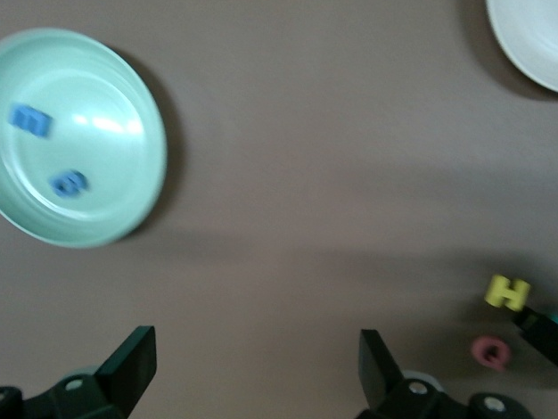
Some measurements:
The segment joining the red letter at <491, 350> and the spot at <419, 171> has a length of 20.8 cm.
By my estimate, the spot at <454, 84> is 31.6 cm from the camera.
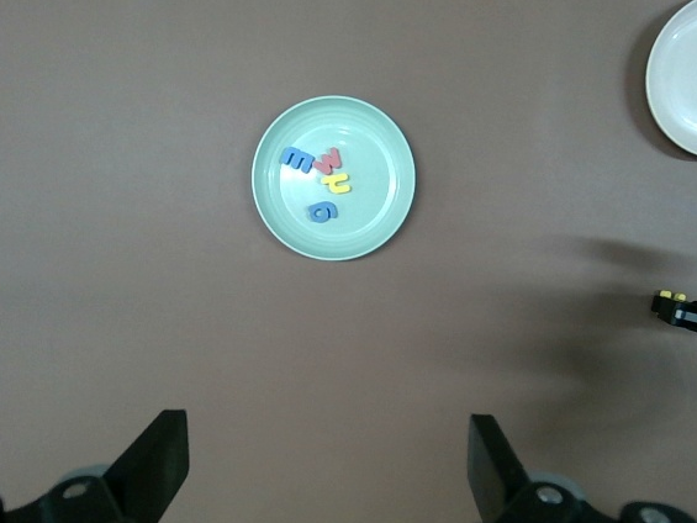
The segment joining the spot at <664, 16> and the green plate at <386, 221> has a length of 42.6 cm.
By my estimate, the green plate at <386, 221> is 59.4 cm from the camera.
